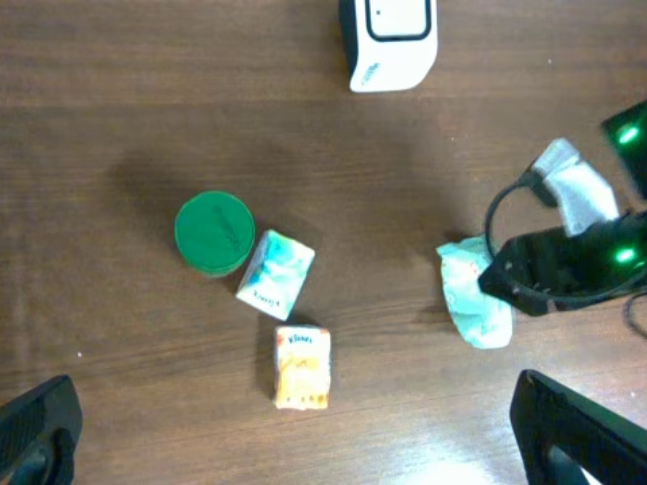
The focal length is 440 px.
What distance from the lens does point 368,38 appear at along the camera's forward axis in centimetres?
44.4

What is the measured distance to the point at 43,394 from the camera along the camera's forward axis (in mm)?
80

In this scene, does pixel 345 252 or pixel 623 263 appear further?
pixel 345 252

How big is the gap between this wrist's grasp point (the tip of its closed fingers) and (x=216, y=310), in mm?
349

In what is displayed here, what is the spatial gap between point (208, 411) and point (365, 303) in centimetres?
19.1

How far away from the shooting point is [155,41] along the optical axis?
45.4 centimetres

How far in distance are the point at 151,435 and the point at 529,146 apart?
21.06 inches

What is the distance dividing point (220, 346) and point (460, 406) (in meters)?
0.26

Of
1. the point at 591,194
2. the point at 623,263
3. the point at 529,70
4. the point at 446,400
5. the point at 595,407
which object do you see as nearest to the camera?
the point at 595,407

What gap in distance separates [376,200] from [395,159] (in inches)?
2.15

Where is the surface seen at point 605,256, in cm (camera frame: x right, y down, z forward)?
(20.5, 1.0, 32.9)

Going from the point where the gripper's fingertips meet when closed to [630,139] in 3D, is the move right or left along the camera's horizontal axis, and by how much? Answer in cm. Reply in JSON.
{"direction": "right", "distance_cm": 20.1}

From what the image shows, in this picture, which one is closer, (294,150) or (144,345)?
(144,345)

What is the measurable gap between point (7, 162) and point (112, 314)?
0.581ft

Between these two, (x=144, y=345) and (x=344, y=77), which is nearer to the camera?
(x=144, y=345)

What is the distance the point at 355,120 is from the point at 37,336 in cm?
38.9

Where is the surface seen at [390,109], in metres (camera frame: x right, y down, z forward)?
(0.077, -0.154, 0.513)

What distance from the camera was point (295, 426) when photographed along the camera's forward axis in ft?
1.41

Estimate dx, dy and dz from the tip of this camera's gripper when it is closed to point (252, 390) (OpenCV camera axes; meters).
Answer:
(-0.063, 0.110, 0.329)

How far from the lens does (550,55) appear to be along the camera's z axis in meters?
0.59

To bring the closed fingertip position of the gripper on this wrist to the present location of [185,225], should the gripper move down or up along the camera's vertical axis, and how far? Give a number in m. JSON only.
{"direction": "up", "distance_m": 0.048}

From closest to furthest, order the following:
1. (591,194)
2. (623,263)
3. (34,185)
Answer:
(623,263) → (591,194) → (34,185)

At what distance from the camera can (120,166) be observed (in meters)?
0.42

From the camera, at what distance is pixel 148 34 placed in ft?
1.49

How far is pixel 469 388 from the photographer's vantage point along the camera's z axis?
1.586ft

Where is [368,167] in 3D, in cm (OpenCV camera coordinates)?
(5.0, -8.4, 49.4)

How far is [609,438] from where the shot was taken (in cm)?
7.1
